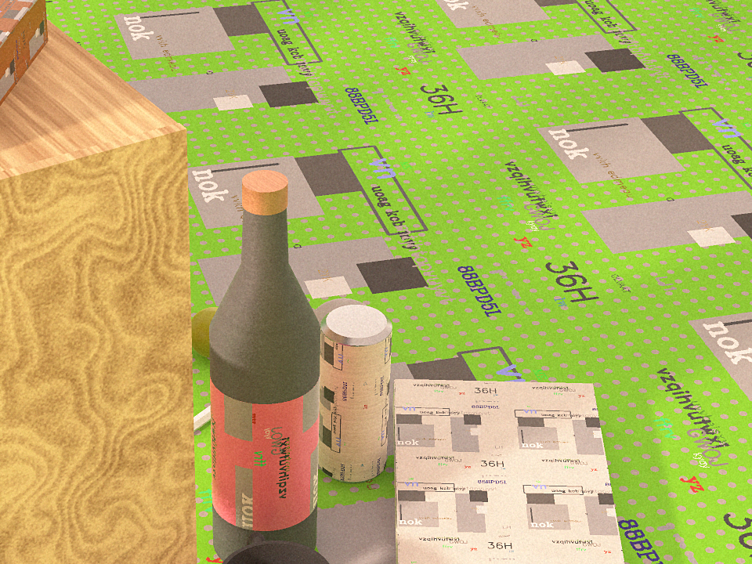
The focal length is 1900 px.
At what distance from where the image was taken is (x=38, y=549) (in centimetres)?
117.2

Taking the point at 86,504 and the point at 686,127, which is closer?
the point at 86,504

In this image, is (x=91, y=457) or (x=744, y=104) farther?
(x=744, y=104)

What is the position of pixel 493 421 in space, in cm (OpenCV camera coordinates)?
(9.2, 10.8, 148.2)

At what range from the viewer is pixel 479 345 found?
162.0 centimetres

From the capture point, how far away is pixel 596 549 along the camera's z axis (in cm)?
135.4

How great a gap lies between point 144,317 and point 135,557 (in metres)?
0.181

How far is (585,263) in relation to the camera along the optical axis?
174.0cm

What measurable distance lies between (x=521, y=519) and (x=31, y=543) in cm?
38.2

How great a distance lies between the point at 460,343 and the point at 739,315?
25.4cm

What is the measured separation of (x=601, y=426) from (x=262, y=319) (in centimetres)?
38.2

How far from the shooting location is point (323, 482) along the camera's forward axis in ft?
4.770

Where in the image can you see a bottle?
(264, 385)

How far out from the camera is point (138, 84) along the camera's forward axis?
6.632ft

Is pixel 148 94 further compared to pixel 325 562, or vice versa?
pixel 148 94

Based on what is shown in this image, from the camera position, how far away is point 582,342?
162.9 cm

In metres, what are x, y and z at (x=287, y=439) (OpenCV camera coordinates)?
(-0.060, 0.108, 1.303)

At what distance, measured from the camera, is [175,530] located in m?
1.234
